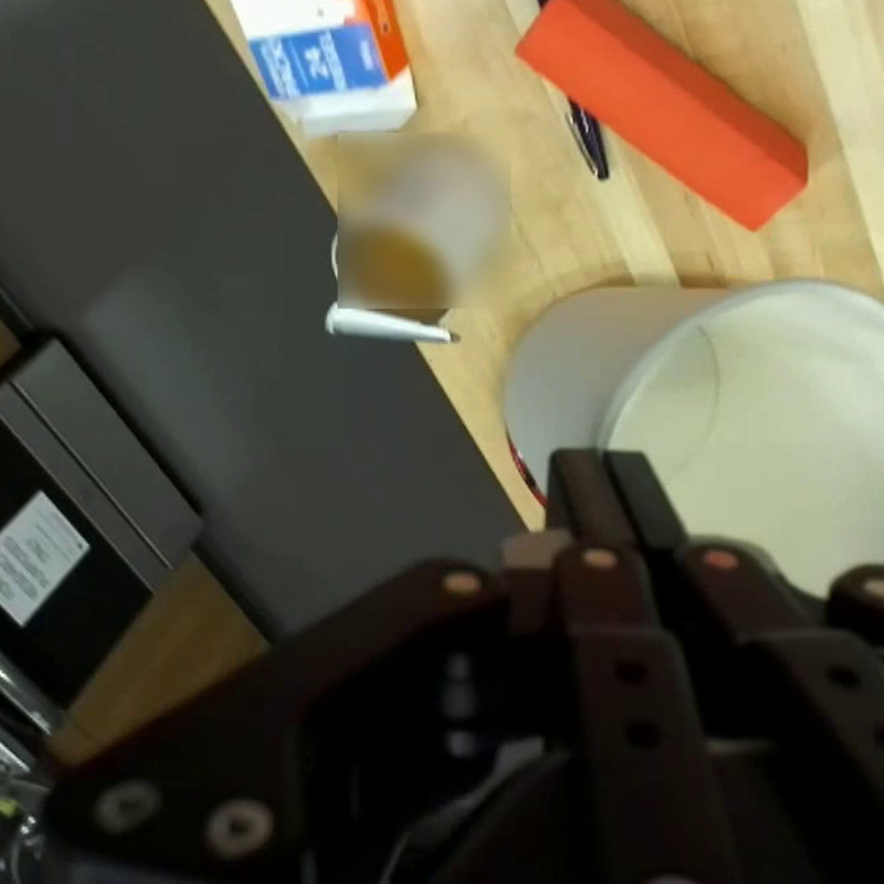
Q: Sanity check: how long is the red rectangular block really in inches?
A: 5.8 in
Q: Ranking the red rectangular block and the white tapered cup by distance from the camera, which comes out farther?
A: the red rectangular block
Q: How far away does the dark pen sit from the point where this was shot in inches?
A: 20.1 in
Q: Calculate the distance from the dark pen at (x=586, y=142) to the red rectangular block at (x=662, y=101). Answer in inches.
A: 2.8 in
